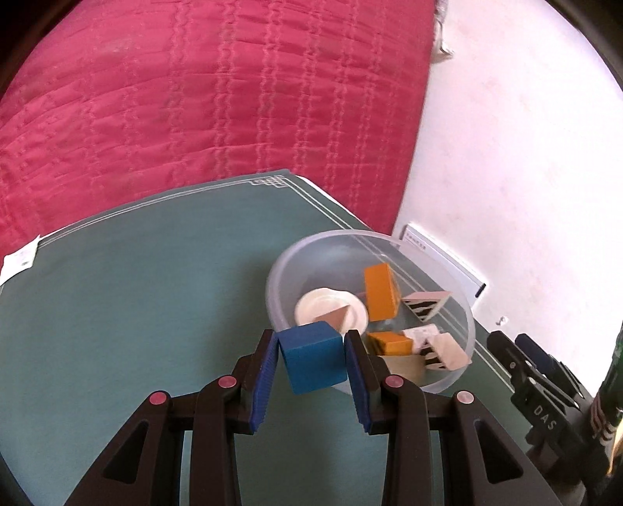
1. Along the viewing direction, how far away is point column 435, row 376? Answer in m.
Somewhere near 0.174 m.
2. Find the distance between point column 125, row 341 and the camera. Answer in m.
I'd say 0.181 m.
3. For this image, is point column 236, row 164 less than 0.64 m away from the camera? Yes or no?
Yes.
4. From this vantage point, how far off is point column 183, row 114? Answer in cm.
That's 35.4 cm.
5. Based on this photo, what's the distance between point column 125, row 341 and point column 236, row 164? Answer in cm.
Roughly 44.3 cm.
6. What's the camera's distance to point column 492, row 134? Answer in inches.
Looks like 19.4 in.
